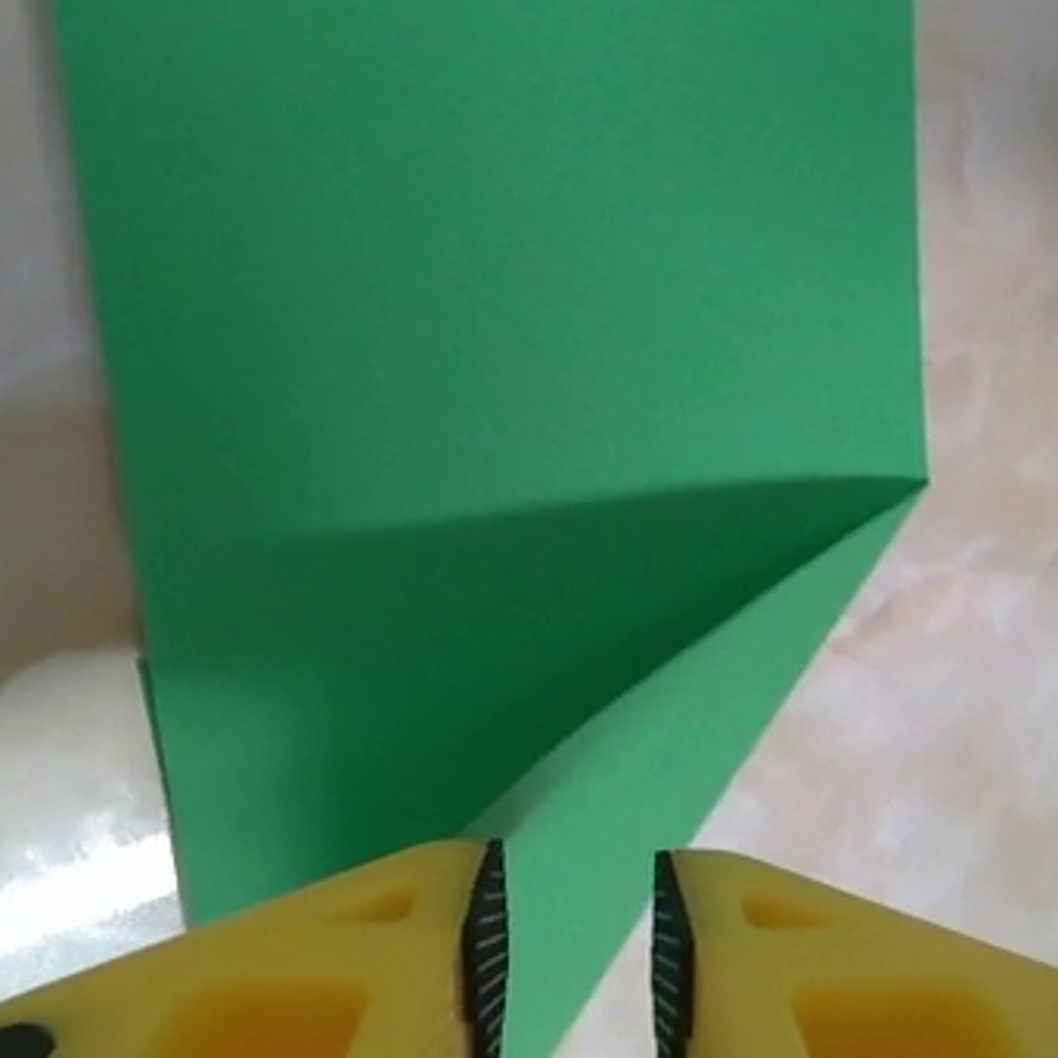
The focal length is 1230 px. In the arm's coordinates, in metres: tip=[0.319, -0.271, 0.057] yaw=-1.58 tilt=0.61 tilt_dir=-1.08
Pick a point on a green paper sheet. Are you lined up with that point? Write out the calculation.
Green paper sheet: pixel (485, 23)
Where the gripper would land if lowered vertically: (377, 727)
Offset right in the image ≈ 0.012 m
Offset up in the image ≈ 0.071 m
Image right, in the arm's axes = (cos(yaw), sin(yaw)) = (cos(-1.58), sin(-1.58)) = (-0.009, -1.000)
Image up, in the arm's axes = (-sin(yaw), cos(yaw)) = (1.000, -0.009)
Move = offset right × image right + offset up × image up = 0.012 × (-0.009, -1.000) + 0.071 × (1.000, -0.009) = (0.071, -0.013) m
Goal = tip + move = (0.319, -0.271) + (0.071, -0.013) = (0.390, -0.284) m
Length of the move = √(0.071² + (-0.013)²) = 0.072 m
Lined up (within 0.02 m)? 0.072 ≥ 0.02, so no
